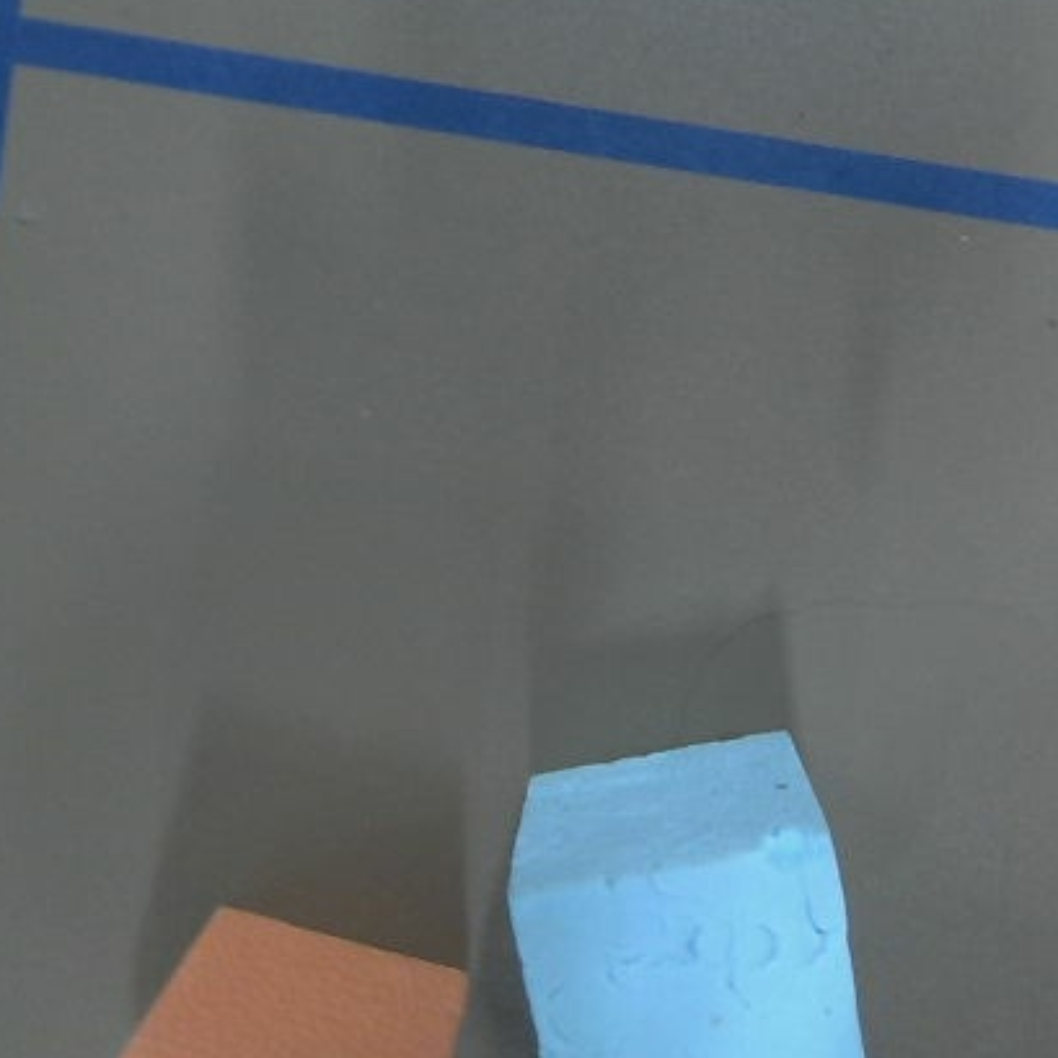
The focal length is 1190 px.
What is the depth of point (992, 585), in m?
0.269
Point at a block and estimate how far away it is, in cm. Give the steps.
Pixel: (676, 904)
Endpoints: (519, 944), (843, 890)
Span in the image = sqrt((843 - 519)^2 + (944 - 890)^2) = 328 px
Actual span ≈ 5.9 cm
Distance = focal length * actual span / span in the image = 1190 * 5.9 / 328 = 21.4 cm
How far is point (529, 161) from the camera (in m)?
0.261
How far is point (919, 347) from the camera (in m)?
0.264
